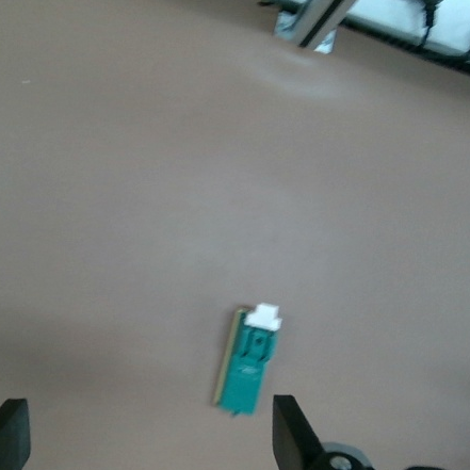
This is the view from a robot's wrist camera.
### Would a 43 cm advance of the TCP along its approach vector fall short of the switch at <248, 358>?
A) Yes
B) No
B)

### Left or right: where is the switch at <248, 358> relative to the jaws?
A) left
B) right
B)

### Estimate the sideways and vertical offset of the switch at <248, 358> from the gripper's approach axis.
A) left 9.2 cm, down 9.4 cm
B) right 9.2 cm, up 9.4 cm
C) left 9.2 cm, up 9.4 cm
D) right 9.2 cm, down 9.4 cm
D)

